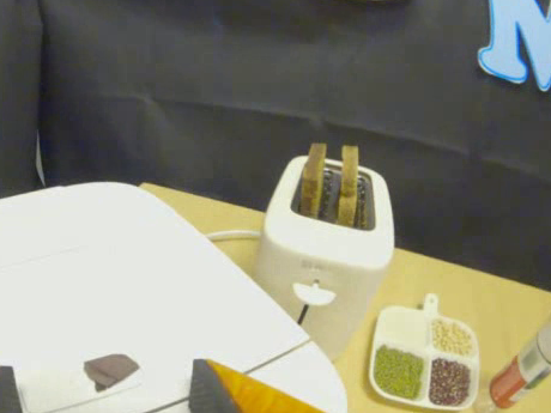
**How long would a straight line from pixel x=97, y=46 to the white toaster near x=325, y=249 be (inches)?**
21.7

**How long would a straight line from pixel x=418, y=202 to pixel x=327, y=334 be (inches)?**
14.3

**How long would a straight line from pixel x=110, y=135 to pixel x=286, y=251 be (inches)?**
19.3

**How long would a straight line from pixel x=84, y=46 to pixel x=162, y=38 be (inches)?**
6.0

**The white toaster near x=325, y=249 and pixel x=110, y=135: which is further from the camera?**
pixel x=110, y=135

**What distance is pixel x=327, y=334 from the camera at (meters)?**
0.342

